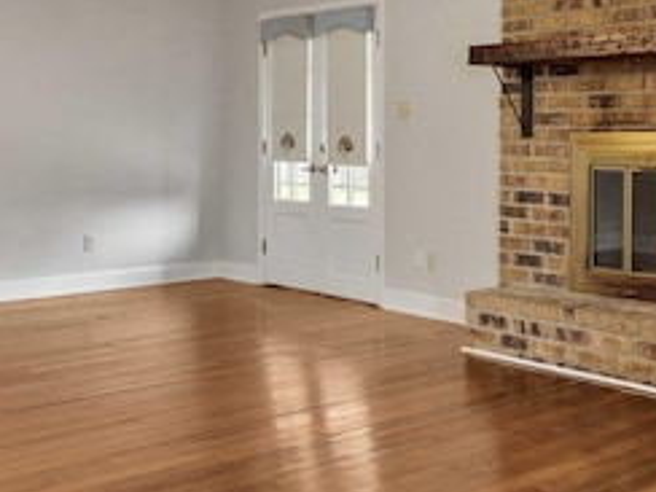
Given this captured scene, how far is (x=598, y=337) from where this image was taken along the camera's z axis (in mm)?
4961

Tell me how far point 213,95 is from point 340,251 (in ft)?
5.98

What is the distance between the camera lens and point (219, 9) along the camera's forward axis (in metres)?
8.15

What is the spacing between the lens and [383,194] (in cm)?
689

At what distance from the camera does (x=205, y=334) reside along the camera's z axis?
19.9 ft

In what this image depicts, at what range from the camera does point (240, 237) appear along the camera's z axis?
8216 mm

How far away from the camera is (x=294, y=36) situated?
7.52m

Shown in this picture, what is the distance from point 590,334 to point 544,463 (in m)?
1.35

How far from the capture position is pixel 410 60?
6.62 metres

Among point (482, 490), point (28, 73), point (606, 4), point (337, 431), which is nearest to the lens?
point (482, 490)

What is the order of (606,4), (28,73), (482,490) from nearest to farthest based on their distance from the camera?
(482,490) → (606,4) → (28,73)

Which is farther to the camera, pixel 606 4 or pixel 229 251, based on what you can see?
pixel 229 251

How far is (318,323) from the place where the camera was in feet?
21.1

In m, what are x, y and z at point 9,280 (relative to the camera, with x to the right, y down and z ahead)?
(-2.23, 0.23, 7.21)

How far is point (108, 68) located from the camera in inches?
298

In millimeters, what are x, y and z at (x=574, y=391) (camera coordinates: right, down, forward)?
(1104, 638, 4779)

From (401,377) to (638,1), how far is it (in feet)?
7.44

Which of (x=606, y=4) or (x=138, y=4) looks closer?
(x=606, y=4)

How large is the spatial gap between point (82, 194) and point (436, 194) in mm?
2683

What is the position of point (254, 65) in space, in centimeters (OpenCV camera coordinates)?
(-58, -142, 793)

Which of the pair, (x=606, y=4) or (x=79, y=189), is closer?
(x=606, y=4)

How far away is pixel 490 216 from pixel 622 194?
100cm

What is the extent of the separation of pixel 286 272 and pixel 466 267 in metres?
1.83
